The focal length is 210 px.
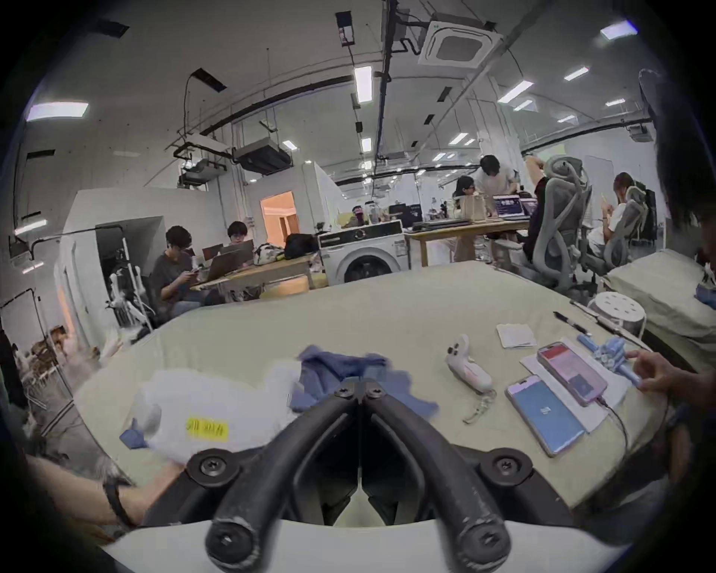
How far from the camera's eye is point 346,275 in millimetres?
1514

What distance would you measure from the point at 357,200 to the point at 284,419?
8.649 meters

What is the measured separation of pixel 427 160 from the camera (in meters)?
7.481

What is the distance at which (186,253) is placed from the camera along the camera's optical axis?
1.573 metres

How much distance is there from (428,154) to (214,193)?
800.9cm

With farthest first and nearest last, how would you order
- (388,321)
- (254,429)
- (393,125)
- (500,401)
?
(393,125)
(388,321)
(254,429)
(500,401)

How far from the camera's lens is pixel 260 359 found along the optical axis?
52.5cm

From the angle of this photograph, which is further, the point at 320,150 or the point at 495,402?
the point at 320,150

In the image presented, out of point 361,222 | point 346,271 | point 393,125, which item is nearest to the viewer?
point 346,271

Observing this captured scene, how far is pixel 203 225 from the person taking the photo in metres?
4.708

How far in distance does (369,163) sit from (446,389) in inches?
358.06

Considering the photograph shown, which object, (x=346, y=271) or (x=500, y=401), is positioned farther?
(x=346, y=271)

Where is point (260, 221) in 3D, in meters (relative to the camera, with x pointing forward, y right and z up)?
(6.007, -3.066, 2.053)

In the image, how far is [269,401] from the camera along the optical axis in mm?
366

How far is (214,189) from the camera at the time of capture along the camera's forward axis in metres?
5.058

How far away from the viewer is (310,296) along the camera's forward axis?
1077 mm

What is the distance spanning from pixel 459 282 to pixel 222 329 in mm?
1040

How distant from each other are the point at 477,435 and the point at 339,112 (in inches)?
329.48

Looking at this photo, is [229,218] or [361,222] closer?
[361,222]

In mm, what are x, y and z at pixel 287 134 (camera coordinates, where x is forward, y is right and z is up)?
(6107, -2535, 5515)

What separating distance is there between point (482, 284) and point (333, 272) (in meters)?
1.003

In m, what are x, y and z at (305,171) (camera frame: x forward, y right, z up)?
(5.726, -1.578, 3.497)

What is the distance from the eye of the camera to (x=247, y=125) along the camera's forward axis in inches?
191.77
